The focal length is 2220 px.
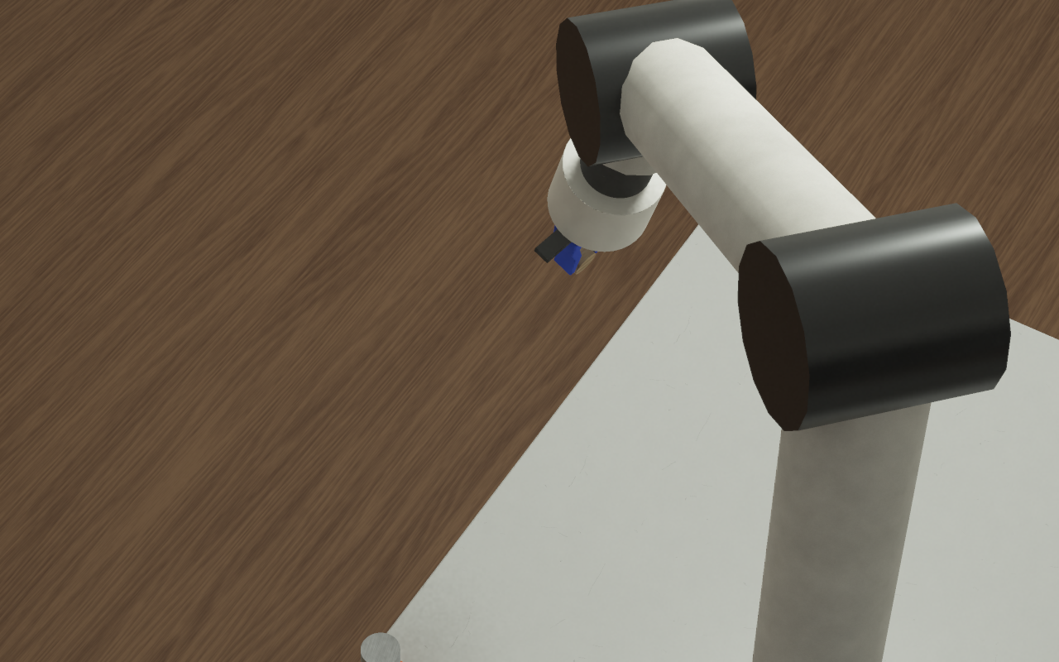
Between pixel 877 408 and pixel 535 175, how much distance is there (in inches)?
88.04

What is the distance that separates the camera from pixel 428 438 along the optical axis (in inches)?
120.78

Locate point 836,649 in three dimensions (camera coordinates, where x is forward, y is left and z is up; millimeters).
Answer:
(1364, -189, -195)

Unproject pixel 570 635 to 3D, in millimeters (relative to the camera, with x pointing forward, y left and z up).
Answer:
(2047, -38, -280)

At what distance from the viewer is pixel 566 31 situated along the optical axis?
158.6 centimetres

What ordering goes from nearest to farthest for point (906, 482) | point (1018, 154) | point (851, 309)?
point (851, 309) → point (906, 482) → point (1018, 154)

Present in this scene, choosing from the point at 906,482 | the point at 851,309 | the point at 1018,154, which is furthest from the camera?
the point at 1018,154

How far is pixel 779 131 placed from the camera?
139.0cm

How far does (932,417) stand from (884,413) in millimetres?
1034

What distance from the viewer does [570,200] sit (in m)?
1.71

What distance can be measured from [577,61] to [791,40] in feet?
6.98

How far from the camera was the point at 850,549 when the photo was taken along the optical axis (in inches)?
51.14

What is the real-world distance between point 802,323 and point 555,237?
609mm

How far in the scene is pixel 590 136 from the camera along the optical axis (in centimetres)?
157.7

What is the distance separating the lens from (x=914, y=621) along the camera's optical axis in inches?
81.50

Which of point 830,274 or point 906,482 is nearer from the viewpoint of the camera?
point 830,274

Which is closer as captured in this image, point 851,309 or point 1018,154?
point 851,309

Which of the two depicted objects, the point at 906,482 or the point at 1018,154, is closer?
the point at 906,482

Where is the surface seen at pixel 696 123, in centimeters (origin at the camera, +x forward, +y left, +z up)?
(142.1, -10.7, 13.3)

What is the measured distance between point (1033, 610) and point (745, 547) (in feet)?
0.90

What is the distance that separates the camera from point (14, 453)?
3025 mm

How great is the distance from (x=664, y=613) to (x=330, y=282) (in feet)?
4.27

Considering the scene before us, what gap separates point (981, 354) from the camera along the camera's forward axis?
119.3cm
